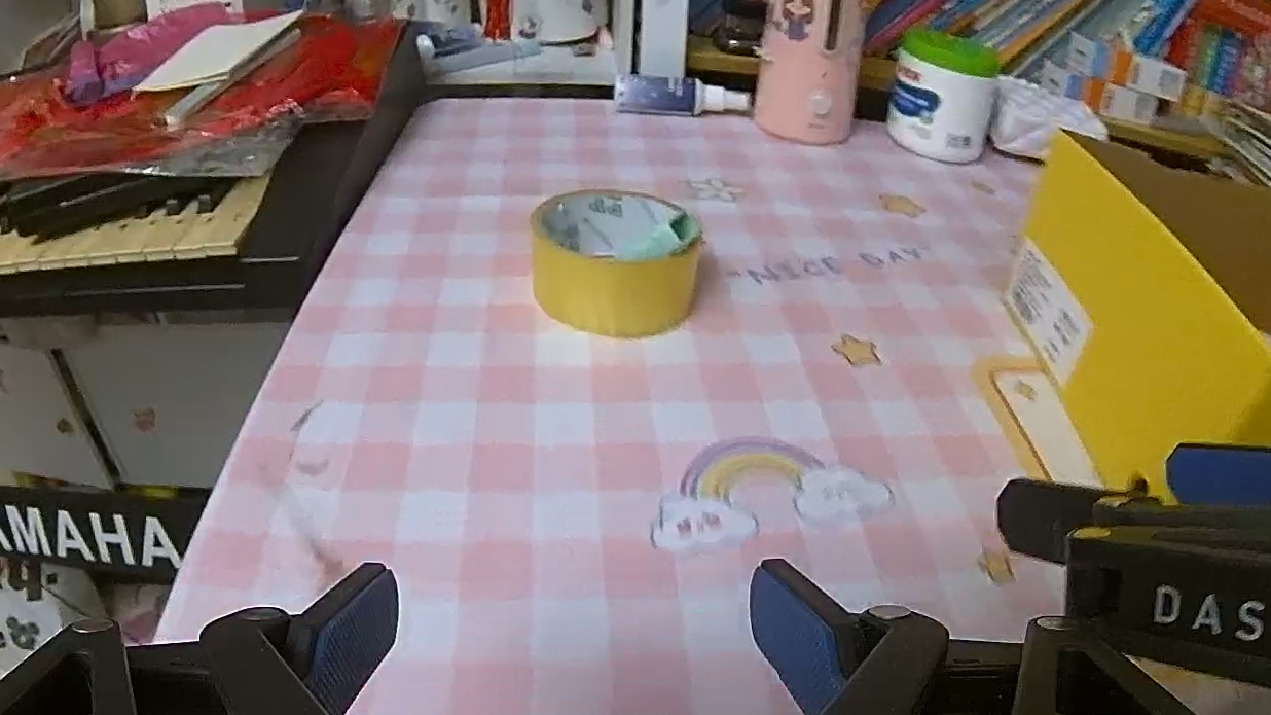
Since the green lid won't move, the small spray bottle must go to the right in the image to meet it.
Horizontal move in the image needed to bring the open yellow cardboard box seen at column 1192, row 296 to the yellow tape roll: left.
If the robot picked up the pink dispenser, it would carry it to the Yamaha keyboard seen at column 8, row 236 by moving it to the left in the frame.
